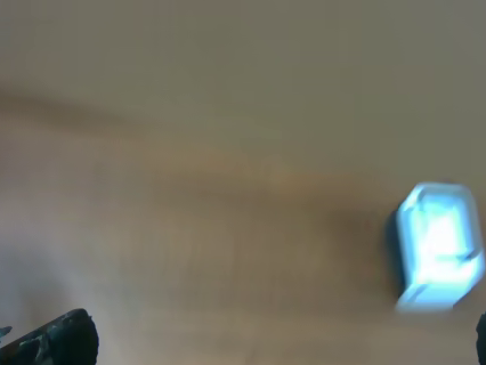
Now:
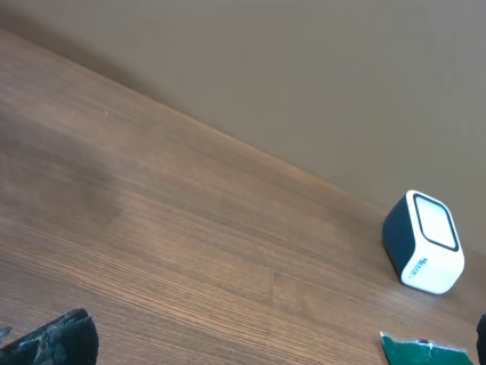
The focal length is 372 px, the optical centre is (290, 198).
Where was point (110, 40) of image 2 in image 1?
[38, 103]
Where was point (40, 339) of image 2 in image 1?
on the gripper
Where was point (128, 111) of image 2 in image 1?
[77, 188]
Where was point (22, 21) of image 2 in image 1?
out of view
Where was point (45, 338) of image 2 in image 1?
on the gripper
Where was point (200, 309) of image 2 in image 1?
out of view
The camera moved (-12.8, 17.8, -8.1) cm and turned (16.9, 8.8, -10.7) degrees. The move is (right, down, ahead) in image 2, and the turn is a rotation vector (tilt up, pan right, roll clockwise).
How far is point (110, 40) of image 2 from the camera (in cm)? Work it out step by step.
In image 1: (38, 103)
Lens distortion: small
Corrected for the turn = (38, 103) rotated by (-16.9, -8.8, 10.7) degrees = (-24, 156)
Shift in x = -24 - 110 = -134 px
Pixels from centre = -24 - 290 = -314 px
Depth = (focal length · move right - pixels from centre · move ahead) / shift = (372 · (-12.8) - (-314) · (-8.1)) / (-134) = (-4761.6 - 2543.4) / (-134) = -7305 / (-134) = 54.5 cm
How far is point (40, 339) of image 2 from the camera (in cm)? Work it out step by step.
In image 1: it moves with the camera, so can't triangulate
Estimated depth ≈ 7.5 cm
